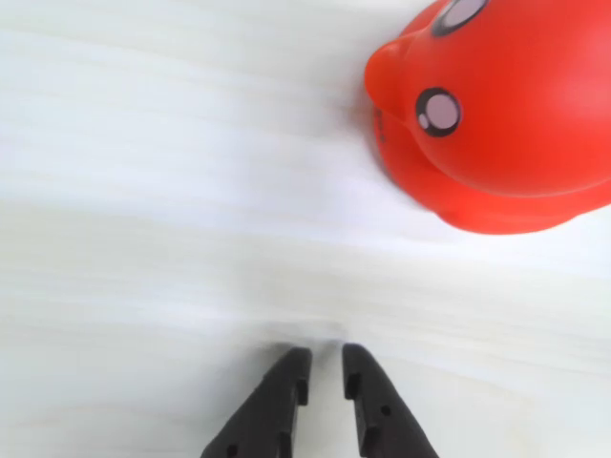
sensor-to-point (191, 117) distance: 3.9 inches.
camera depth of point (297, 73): 3.9 inches.
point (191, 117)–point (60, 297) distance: 2.6 inches.
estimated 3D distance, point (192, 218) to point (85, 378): 2.3 inches.
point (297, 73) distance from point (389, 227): 2.1 inches.
